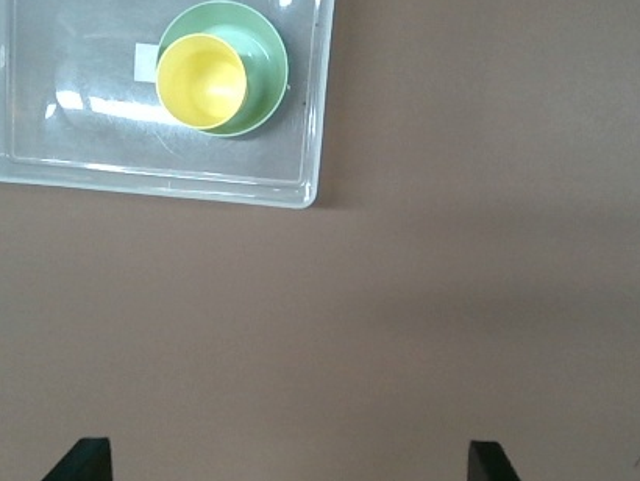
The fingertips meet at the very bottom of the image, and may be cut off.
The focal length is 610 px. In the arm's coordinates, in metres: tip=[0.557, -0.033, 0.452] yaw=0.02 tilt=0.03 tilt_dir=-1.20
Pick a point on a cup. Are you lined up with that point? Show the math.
Cup: at (202, 83)
Spot straight below the gripper: (313, 257)
Offset right in the image ~ -0.091 m
Offset up in the image ~ 0.162 m
Image right, in the arm's axes = (cos(yaw), sin(yaw)) = (cos(0.02), sin(0.02)) = (1.000, 0.020)
Image up, in the arm's axes = (-sin(yaw), cos(yaw)) = (-0.020, 1.000)
Move = offset right * image right + offset up * image up = -0.091 * (1.000, 0.020) + 0.162 * (-0.020, 1.000) = (-0.094, 0.160) m
Target = tip + move = (0.557, -0.033) + (-0.094, 0.160) = (0.463, 0.127) m
Distance to move = sqrt((-0.094)**2 + 0.160**2) = 0.186 m
Lined up (within 0.02 m)? 0.186 >= 0.02, so no
